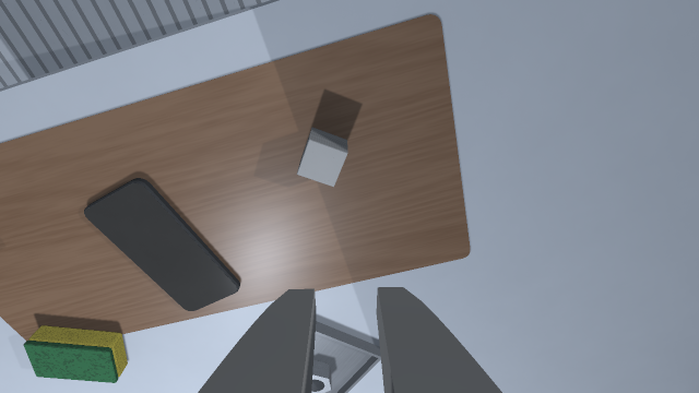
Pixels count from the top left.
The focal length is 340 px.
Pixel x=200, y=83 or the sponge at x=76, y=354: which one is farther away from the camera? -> The sponge at x=76, y=354.
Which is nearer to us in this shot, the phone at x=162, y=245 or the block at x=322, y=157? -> The block.
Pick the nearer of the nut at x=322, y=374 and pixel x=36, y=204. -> Pixel x=36, y=204.
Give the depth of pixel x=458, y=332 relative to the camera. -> 420mm.
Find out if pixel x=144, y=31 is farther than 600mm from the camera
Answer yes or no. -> Yes.
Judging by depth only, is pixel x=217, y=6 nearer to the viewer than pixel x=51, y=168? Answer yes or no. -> No.
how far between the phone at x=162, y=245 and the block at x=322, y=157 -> 193mm.
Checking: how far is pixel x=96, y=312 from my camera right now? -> 388mm.
